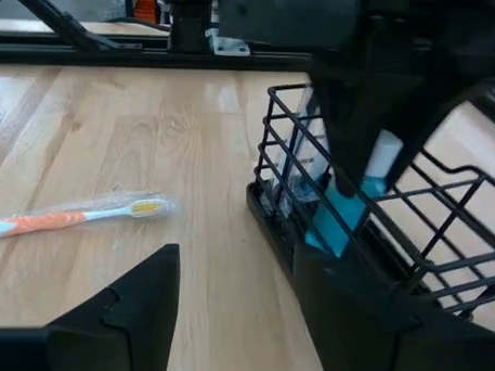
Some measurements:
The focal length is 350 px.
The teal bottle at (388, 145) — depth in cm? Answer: 18.4 cm
